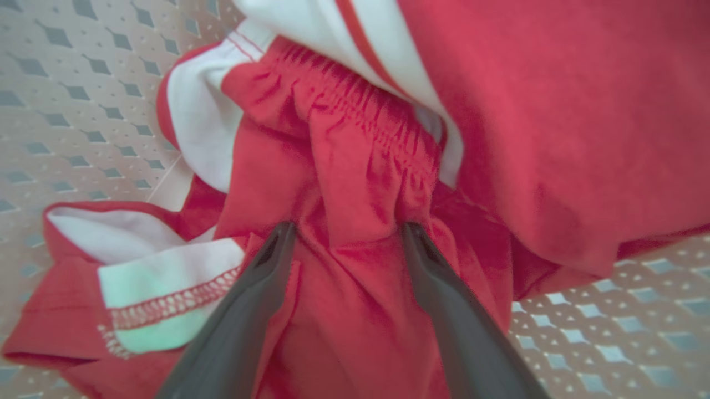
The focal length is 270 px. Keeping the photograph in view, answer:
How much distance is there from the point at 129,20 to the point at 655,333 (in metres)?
0.211

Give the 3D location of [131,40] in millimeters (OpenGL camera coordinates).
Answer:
(-91, 62, -105)

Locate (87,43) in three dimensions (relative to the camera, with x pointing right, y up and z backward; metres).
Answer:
(-0.099, 0.056, -0.094)

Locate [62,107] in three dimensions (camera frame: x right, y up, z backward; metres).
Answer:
(-0.115, 0.034, -0.100)

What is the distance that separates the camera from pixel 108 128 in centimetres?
12.0

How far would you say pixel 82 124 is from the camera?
0.110 meters

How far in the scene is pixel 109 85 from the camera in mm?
109

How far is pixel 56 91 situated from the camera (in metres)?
0.095

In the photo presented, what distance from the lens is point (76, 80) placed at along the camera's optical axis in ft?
0.324

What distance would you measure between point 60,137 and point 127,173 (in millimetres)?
38

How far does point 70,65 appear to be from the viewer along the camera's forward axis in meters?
0.094

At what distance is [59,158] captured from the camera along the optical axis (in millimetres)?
109

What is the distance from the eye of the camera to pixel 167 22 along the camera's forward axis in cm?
11.0

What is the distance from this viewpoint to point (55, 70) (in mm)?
91
